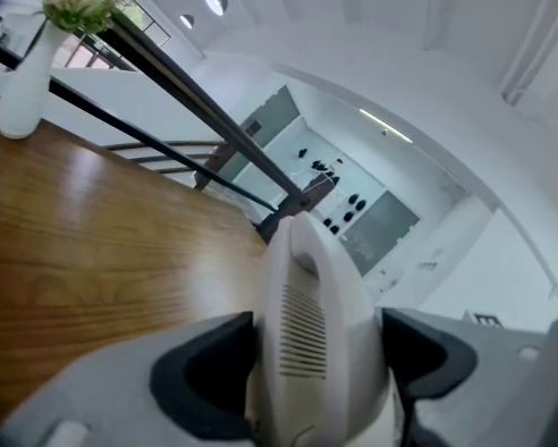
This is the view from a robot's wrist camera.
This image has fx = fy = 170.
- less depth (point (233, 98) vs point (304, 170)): point (233, 98)
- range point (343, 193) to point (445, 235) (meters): 2.40
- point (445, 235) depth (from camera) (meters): 1.80
